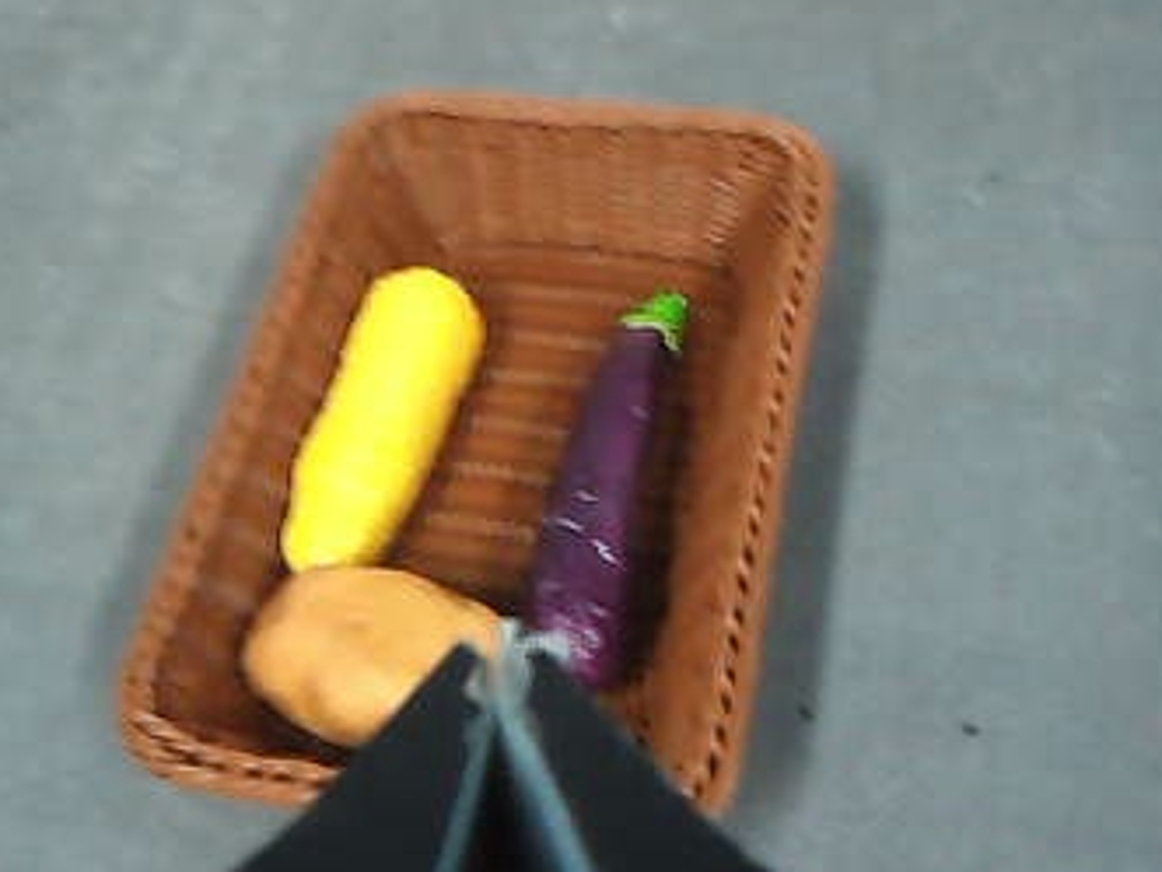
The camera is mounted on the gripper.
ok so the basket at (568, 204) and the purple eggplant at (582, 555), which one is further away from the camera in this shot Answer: The basket.
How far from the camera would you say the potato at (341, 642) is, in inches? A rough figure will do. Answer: 19 in.
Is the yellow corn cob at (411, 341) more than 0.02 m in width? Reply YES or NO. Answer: YES.
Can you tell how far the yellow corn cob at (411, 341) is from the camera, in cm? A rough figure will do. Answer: 56 cm.
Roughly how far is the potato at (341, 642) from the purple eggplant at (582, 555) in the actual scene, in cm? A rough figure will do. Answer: 8 cm.
